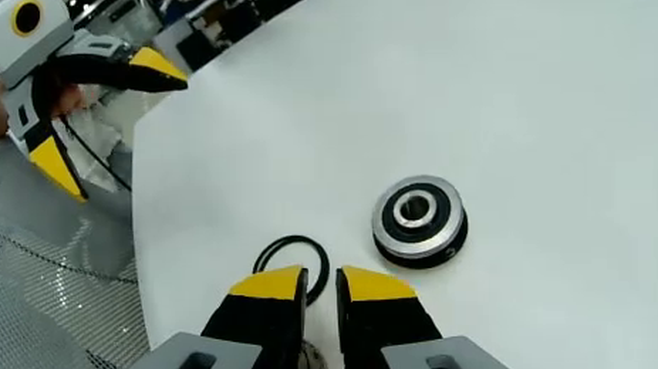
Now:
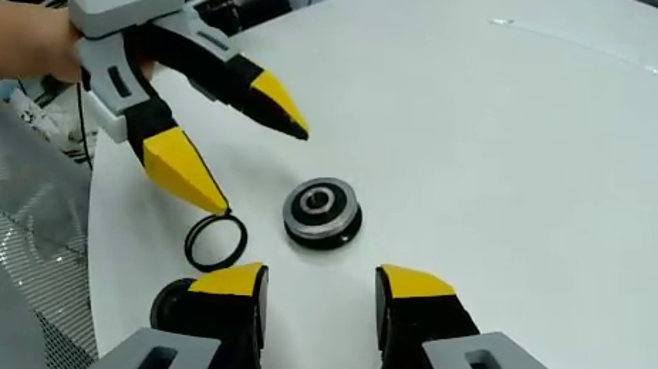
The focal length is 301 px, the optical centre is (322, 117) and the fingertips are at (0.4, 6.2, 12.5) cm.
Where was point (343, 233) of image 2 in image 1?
[450, 246]
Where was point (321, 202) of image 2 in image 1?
[421, 210]
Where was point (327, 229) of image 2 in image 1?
[434, 245]
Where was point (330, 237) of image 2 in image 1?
[436, 254]
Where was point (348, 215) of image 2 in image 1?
[455, 223]
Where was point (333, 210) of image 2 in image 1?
[436, 220]
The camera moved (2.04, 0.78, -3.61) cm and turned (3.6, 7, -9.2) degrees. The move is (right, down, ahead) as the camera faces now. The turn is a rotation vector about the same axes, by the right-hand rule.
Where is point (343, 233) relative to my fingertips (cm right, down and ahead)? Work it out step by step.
In image 1: (450, 246)
Lens distortion: too large to triangulate
Estimated depth ~ 15.2 cm
Right of the camera ~ 1.1 cm
Down from the camera ~ 6.2 cm
From the fingertips = (right, down, depth) - fingertips = (1.1, 6.2, 15.2) - (0.4, 6.2, 12.5) = (0.7, 0.0, 2.7) cm
Would closing now pinch that exact spot? no
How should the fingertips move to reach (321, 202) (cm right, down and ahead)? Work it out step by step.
In image 1: (421, 210)
Lens distortion: too large to triangulate
Estimated depth ~ 16.3 cm
Right of the camera ~ 0.0 cm
Down from the camera ~ 4.8 cm
From the fingertips = (right, down, depth) - fingertips = (0.0, 4.8, 16.3) - (0.4, 6.2, 12.5) = (-0.4, -1.4, 3.8) cm
Would closing now pinch that exact spot? no
